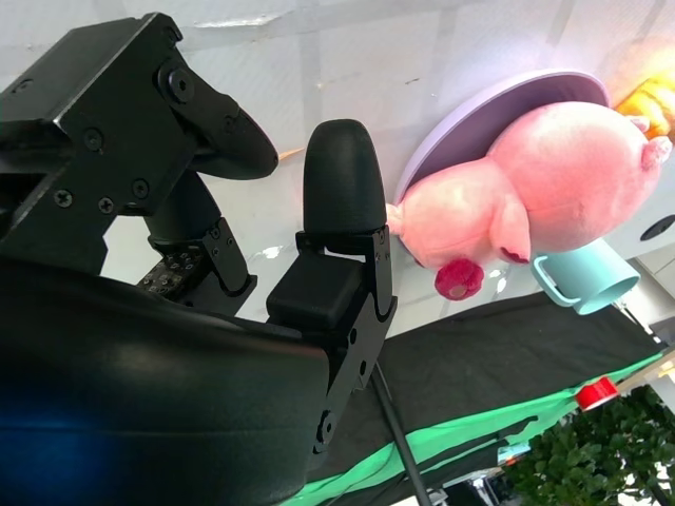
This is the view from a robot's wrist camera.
Pixel (578, 430) and the doll at pixel (527, 190): which is further from the camera?
Pixel (578, 430).

Pixel (510, 229) and pixel (258, 209): which is further from the camera?
Pixel (258, 209).

Pixel (554, 317) and pixel (421, 197): which is further from the camera?
Pixel (554, 317).

The plate at pixel (496, 105) and pixel (416, 304): which is further from the camera?
Pixel (416, 304).

From the camera, how far is pixel (217, 189) in centimeters? A rough figure will do.
28 cm.

What's the distance between the plate at pixel (496, 105) and the doll at pixel (527, 190) in centimeters? A rough figure will do.
7 cm.

What is the distance between pixel (416, 304) and pixel (578, 430), measured point to point in centimeters? A rough figure will do.
472 cm.

